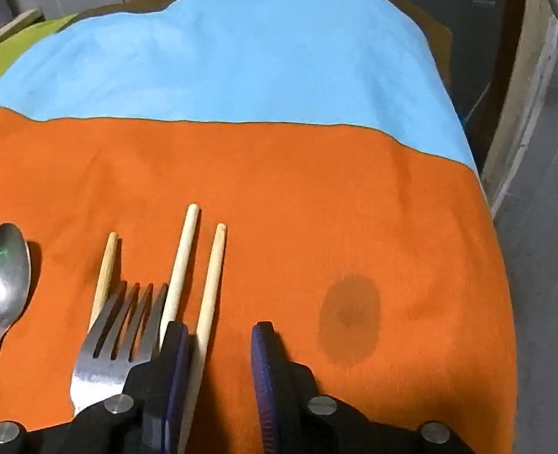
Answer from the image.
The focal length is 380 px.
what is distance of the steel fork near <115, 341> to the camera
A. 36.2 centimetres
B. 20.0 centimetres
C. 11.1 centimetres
C.
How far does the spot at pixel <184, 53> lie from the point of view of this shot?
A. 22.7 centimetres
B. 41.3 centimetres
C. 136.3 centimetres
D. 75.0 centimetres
A.
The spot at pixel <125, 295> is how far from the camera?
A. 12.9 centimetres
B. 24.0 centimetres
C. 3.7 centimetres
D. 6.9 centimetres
A.
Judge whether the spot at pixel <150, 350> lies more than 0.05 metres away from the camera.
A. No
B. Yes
B.
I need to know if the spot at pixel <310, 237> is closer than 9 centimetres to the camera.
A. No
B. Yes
A.
